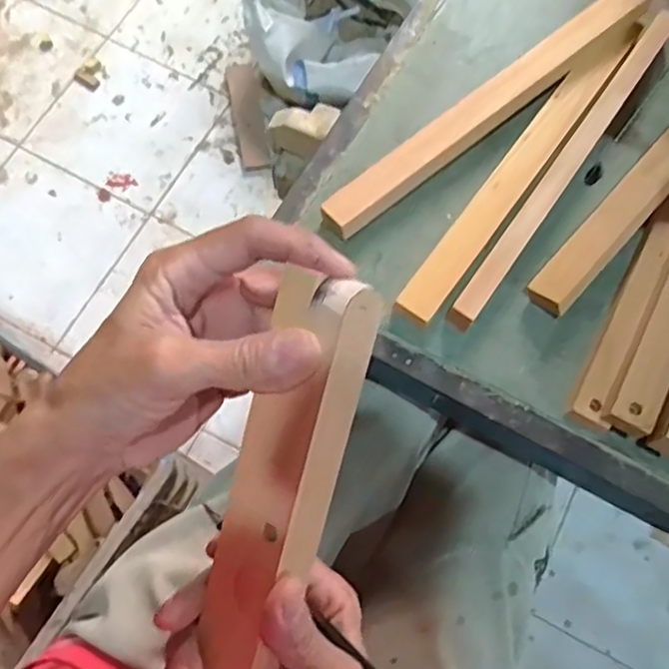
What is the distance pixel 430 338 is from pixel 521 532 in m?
0.168

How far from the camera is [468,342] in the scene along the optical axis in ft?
1.384

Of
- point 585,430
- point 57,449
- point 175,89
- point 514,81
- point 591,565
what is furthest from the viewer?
point 175,89

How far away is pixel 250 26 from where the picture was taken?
3.848 ft

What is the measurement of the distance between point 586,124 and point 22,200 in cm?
107.3

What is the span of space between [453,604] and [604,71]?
40.6cm

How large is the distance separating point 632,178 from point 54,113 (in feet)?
3.861

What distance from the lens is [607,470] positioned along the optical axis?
406mm

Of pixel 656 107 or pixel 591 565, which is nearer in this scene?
pixel 656 107

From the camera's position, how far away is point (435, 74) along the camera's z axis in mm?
497

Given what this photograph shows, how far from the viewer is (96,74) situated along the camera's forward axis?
1.293 metres

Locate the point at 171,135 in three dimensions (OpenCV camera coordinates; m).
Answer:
(-0.325, -0.396, 1.266)

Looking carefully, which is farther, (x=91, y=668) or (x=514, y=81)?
(x=514, y=81)

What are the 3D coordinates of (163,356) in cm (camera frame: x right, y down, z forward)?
(-6.0, 0.8, 22.3)

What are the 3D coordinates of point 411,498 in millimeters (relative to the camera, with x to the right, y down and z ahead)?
(61, 131, 506)

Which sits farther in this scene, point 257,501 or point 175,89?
point 175,89

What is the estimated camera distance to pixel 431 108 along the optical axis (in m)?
0.483

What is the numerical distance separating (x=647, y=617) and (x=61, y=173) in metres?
1.289

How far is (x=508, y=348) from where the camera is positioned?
424 millimetres

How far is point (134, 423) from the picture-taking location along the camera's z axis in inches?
9.21

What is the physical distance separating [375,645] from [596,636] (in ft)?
2.347

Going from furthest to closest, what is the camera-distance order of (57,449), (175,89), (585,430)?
(175,89) > (585,430) > (57,449)

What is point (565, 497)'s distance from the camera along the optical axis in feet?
3.461
